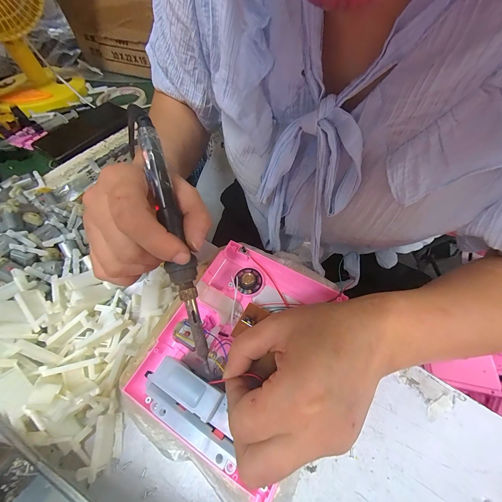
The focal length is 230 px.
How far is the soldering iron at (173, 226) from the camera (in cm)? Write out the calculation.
Opposite edges: (129, 105), (209, 372)
Real size parallel to the image plane ~ 20.3 cm
Size in the image = sqrt((209 - 129)**2 + (372 - 105)**2) = 279 px
Depth = focal length * real size / size in the image = 230 * 20.3 / 279 = 16.7 cm
